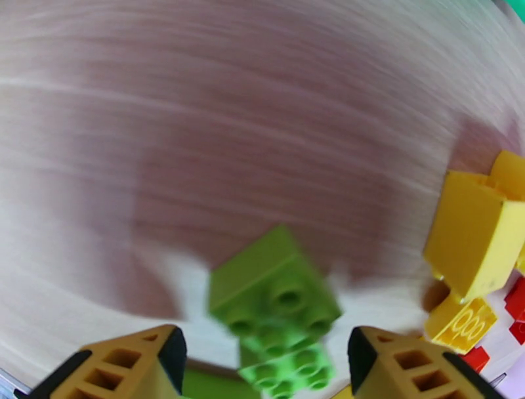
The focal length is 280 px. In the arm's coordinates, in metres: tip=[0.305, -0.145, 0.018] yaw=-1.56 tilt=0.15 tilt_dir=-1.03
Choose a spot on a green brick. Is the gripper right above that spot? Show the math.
Green brick: at (272, 289)
Spot straight below the gripper: (270, 340)
Error right in the picture ≈ -0.002 m
Error up in the picture ≈ 0.032 m
Picture right, in the arm's axes = (cos(yaw), sin(yaw)) = (cos(-1.56), sin(-1.56)) = (0.011, -1.000)
Picture up, in the arm's axes = (-sin(yaw), cos(yaw)) = (1.000, 0.011)
Move = error right * picture right + error up * picture up = -0.002 * (0.011, -1.000) + 0.032 * (1.000, 0.011) = (0.032, 0.002) m
Target = tip + move = (0.305, -0.145) + (0.032, 0.002) = (0.337, -0.143) m
Distance to move = sqrt(0.032^2 + 0.002^2) = 0.032 m
Lined up (within 0.02 m)? 0.032 >= 0.02, so no
